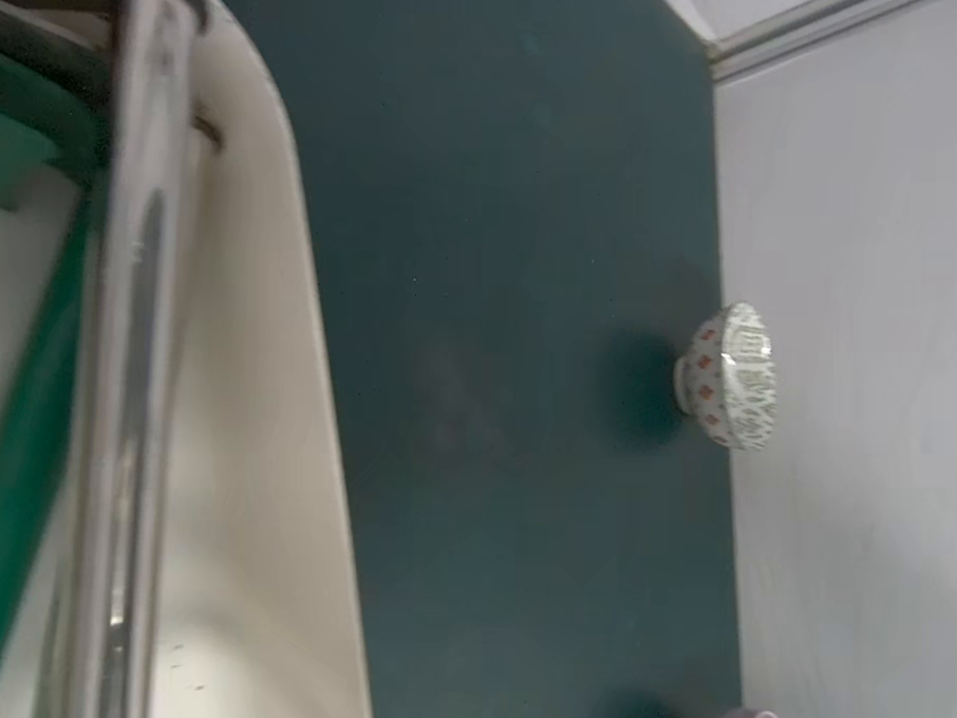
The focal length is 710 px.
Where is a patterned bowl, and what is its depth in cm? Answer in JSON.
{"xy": [723, 380], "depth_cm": 53.7}
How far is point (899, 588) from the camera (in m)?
0.64
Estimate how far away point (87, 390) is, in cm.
18.1
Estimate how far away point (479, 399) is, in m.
0.40
